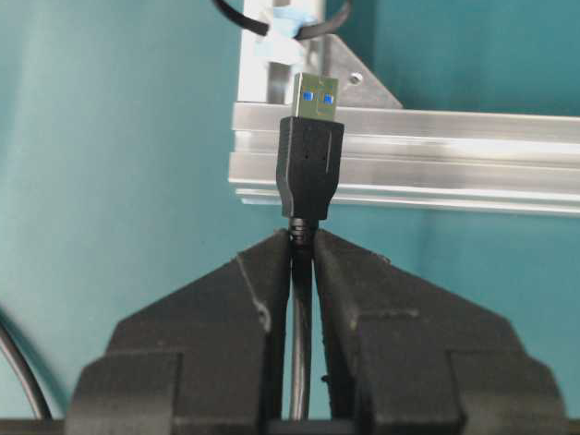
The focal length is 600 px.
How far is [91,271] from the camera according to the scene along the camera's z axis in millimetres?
232

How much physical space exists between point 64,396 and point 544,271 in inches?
7.28

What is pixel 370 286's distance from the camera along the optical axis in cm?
10.0

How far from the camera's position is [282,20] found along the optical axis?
0.683 feet

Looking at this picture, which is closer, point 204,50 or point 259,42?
point 259,42

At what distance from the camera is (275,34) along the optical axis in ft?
0.679

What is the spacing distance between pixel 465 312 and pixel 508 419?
21mm

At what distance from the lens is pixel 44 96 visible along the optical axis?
0.248m

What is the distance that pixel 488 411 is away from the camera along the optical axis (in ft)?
0.224

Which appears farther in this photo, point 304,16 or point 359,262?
point 304,16

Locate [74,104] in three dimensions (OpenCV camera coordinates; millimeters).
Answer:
(-89, -46, 246)

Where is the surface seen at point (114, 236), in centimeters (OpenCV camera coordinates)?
(-6.8, 0.8, 23.4)

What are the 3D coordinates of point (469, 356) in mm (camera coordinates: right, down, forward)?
(23, 18, 76)

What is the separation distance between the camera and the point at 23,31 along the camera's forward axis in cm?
25.4

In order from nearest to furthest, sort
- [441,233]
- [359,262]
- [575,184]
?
[359,262]
[575,184]
[441,233]

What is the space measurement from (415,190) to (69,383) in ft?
0.477

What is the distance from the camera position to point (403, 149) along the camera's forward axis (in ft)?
0.684

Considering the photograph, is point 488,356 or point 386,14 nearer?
point 488,356

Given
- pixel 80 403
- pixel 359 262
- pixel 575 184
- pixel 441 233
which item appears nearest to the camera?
pixel 80 403

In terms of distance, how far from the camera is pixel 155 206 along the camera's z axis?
0.236 m

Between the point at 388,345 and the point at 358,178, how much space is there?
131 mm

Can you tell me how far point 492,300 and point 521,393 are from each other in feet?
0.525
